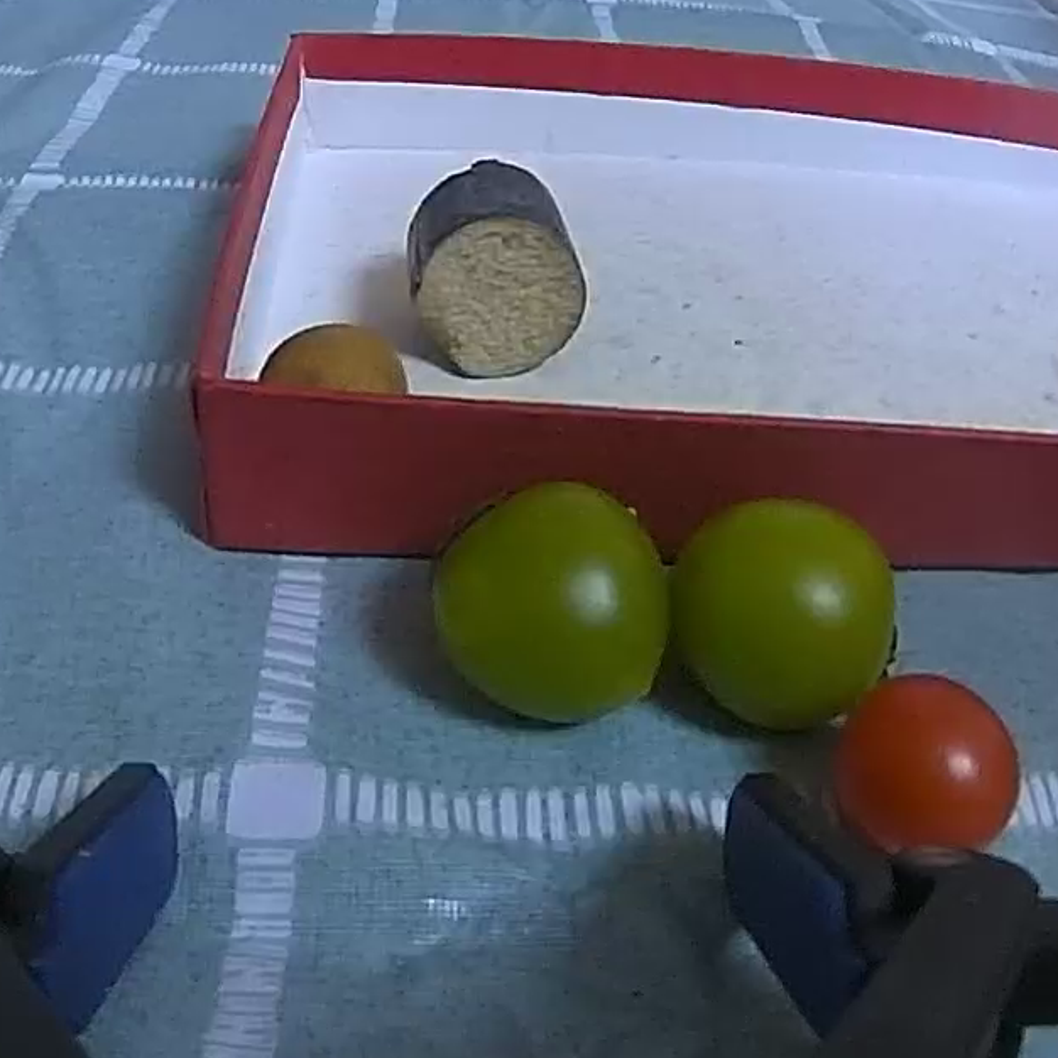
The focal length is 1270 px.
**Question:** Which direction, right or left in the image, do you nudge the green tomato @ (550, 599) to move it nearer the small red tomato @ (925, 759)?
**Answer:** right

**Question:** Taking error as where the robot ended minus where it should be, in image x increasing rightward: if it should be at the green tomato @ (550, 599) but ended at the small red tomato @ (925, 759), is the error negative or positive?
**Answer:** positive

